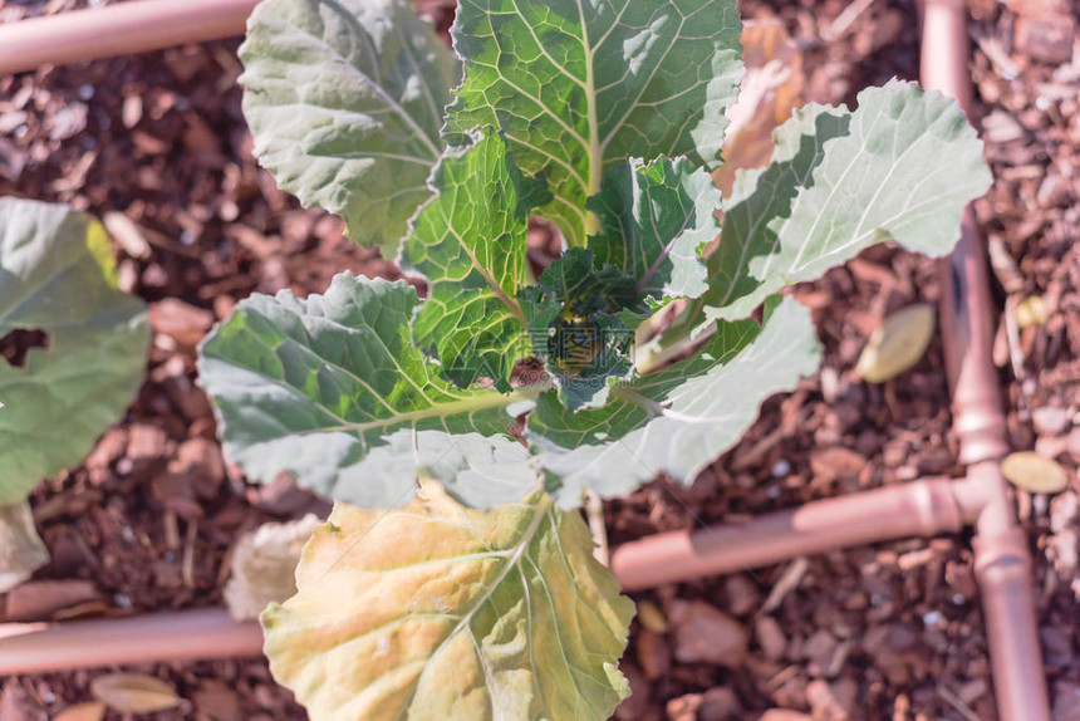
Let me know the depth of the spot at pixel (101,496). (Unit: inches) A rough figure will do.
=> 23 in
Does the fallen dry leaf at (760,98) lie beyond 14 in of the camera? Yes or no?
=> yes
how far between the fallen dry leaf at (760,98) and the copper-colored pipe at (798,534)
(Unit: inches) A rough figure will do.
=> 7 in
